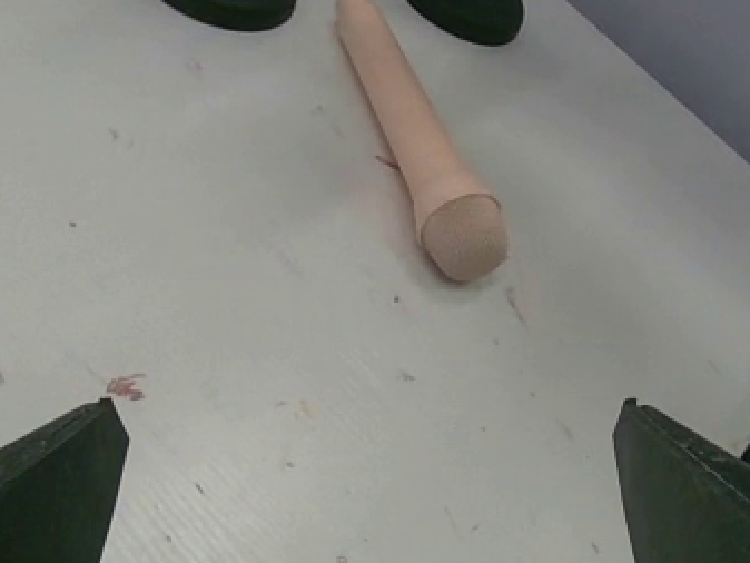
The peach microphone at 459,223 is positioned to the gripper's right.
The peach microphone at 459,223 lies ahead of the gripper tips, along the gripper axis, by 10.2 inches.
